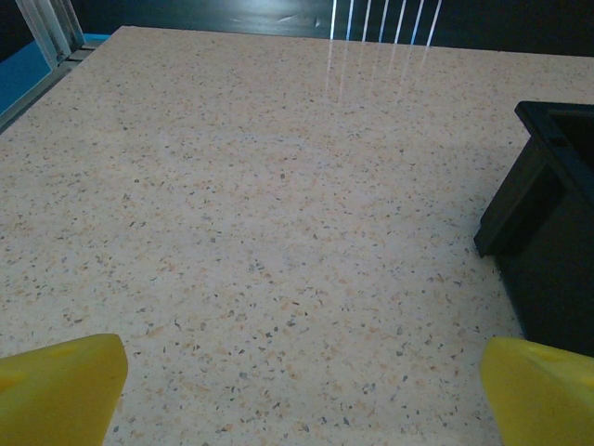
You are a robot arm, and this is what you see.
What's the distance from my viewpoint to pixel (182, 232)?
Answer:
Approximately 21.6 cm.
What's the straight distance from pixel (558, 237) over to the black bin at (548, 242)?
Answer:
Approximately 0.7 cm.
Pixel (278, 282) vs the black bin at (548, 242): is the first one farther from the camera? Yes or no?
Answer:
Yes.
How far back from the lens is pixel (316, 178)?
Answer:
Approximately 25.2 cm.
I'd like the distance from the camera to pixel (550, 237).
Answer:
Approximately 15.4 cm.
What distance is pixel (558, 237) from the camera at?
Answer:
Approximately 14.9 cm.
